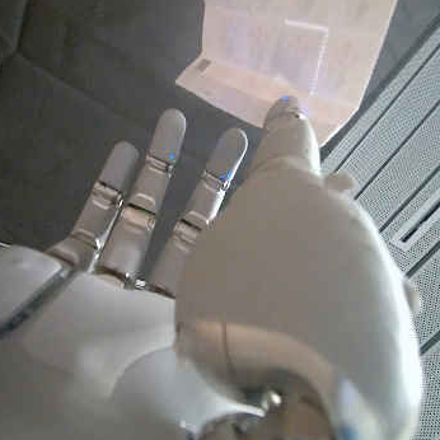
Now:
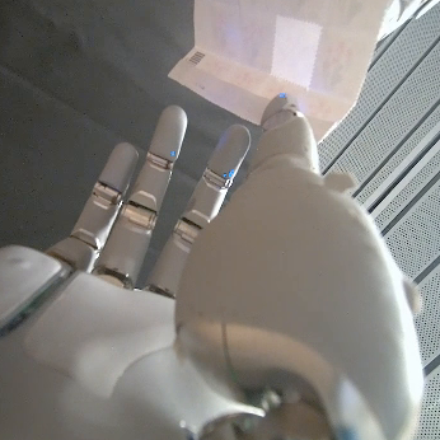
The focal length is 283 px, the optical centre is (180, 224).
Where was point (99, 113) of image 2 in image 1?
[148, 123]
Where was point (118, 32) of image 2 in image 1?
[166, 50]
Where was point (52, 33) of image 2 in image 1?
[110, 55]
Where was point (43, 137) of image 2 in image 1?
[99, 146]
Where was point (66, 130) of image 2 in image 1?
[119, 139]
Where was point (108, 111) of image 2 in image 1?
[155, 121]
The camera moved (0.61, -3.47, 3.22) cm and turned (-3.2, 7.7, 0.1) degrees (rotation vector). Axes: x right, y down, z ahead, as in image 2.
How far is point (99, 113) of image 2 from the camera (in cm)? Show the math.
Match in image 1: (148, 123)
Lens distortion: small, but non-square pixels can throw off triangulation
Depth ≈ 55.2 cm
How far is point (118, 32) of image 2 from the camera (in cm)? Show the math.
Match in image 1: (166, 50)
Lens distortion: small, but non-square pixels can throw off triangulation
Depth ≈ 49.0 cm
